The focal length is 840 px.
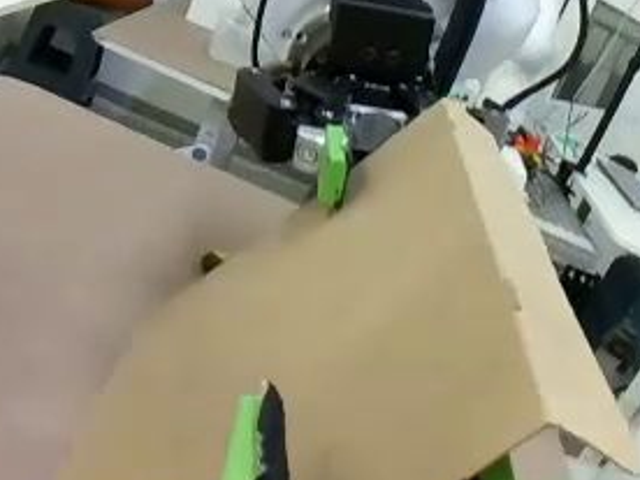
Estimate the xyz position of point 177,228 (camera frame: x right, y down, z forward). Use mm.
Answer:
(-119, -9, 693)

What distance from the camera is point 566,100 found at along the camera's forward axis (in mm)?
2429

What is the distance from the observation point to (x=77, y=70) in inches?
107.78

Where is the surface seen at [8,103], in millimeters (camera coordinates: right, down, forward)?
(-296, -127, 752)

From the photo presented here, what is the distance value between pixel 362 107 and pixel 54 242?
0.297 m

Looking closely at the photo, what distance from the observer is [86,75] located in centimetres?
274.6

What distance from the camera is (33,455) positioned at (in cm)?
40.6

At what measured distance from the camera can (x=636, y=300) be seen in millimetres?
2290

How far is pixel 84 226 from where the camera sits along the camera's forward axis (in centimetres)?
63.0

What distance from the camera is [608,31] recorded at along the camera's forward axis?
2.373 meters

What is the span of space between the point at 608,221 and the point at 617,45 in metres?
0.776

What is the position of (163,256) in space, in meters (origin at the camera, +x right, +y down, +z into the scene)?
(-0.121, 0.013, 0.643)

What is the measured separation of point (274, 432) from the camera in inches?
6.14

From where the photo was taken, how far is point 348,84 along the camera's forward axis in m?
0.418
